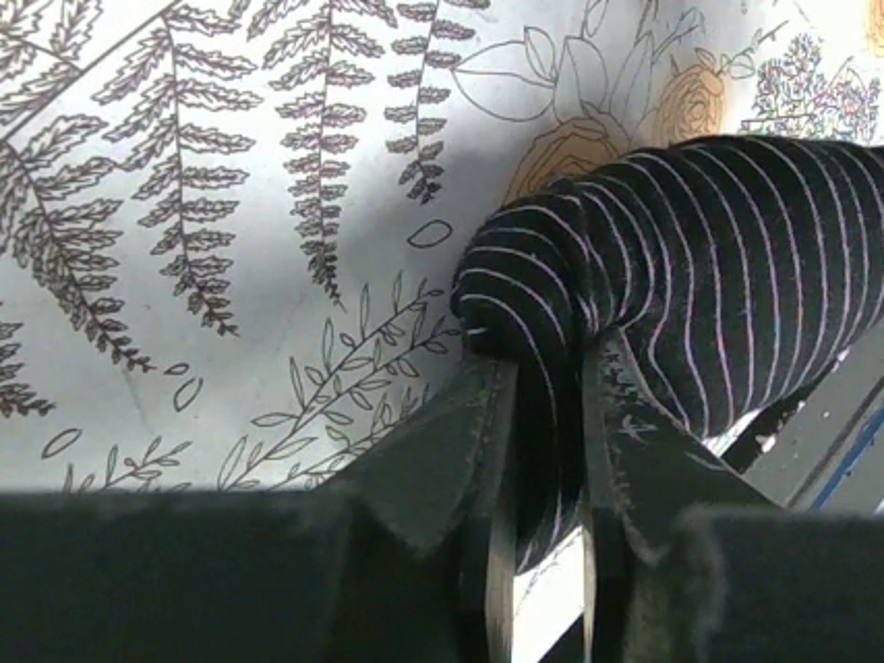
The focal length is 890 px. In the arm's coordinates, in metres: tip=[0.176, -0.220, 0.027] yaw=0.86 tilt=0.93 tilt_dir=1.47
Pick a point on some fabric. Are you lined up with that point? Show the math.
Fabric: at (729, 245)
Where the gripper would land if lowered vertically: (461, 305)
Gap right in the picture ≈ 0.025 m
Gap up in the picture ≈ 0.015 m
Picture right, in the arm's axes = (cos(yaw), sin(yaw)) = (cos(0.86), sin(0.86)) = (0.652, 0.758)
Picture up, in the arm's axes = (-sin(yaw), cos(yaw)) = (-0.758, 0.652)
Move = gap right × picture right + gap up × picture up = 0.025 × (0.652, 0.758) + 0.015 × (-0.758, 0.652) = (0.005, 0.029) m
Goal = tip + move = (0.176, -0.220) + (0.005, 0.029) = (0.181, -0.191) m
Length of the move = √(0.005² + 0.029²) = 0.029 m
Lined up (within 0.02 m)? 0.029 ≥ 0.02, so no
